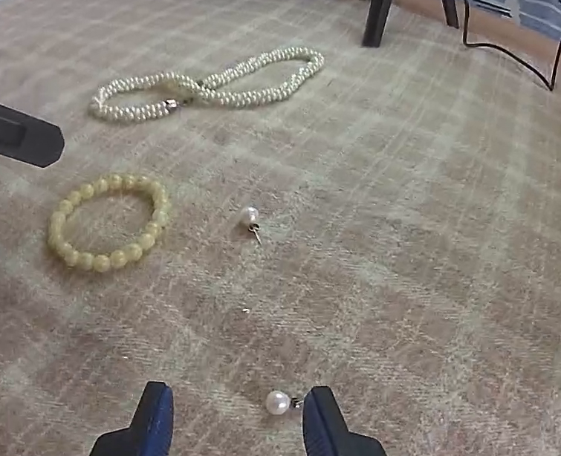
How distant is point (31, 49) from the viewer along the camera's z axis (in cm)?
35.1

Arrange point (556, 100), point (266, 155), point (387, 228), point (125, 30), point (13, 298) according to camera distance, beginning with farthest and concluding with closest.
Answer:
point (125, 30), point (556, 100), point (266, 155), point (387, 228), point (13, 298)

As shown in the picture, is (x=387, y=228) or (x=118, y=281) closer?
(x=118, y=281)

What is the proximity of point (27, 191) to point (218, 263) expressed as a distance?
119mm

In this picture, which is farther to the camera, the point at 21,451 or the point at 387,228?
the point at 387,228

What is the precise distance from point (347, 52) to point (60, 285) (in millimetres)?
279

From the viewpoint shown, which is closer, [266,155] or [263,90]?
[266,155]

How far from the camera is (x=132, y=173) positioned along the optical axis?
0.758ft

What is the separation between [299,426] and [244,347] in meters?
0.037

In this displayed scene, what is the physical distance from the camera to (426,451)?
5.50 inches

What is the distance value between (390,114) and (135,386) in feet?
0.726

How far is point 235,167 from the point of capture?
9.30 inches

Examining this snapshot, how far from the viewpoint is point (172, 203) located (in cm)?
21.6

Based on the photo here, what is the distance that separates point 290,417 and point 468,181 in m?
0.165

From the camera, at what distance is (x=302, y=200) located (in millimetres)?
221

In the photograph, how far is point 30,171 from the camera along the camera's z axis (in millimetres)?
232

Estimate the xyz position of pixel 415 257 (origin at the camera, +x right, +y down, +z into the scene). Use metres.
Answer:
(0.061, 0.012, 0.199)

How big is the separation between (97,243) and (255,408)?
0.343 ft

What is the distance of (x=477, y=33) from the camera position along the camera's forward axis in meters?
0.422

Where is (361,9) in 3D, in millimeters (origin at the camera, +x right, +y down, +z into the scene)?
(88, -228, 433)

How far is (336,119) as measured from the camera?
27.4cm

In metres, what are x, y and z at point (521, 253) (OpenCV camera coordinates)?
(0.120, 0.010, 0.205)

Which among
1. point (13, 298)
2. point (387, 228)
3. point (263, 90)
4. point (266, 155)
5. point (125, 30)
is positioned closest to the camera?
point (13, 298)
